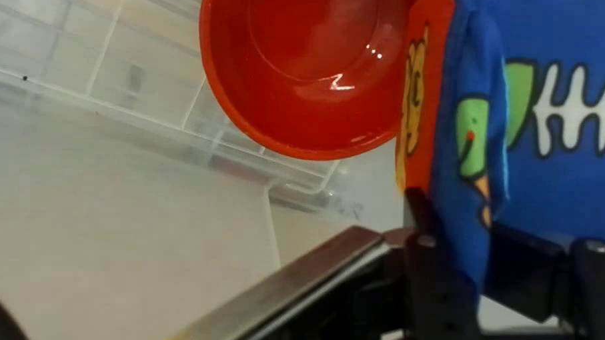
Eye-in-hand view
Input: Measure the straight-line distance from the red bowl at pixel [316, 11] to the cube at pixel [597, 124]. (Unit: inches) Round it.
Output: Roughly 8 inches.
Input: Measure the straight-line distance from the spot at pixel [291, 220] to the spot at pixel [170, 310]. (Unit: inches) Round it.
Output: Roughly 5 inches.
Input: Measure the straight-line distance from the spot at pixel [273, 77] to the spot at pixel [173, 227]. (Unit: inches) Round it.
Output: Roughly 4 inches.
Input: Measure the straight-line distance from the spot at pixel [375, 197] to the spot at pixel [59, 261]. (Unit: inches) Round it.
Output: Roughly 8 inches.
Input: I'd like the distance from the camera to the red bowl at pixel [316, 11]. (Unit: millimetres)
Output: Somewhere near 308 millimetres.
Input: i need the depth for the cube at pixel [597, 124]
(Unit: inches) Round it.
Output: 5 inches, roughly.
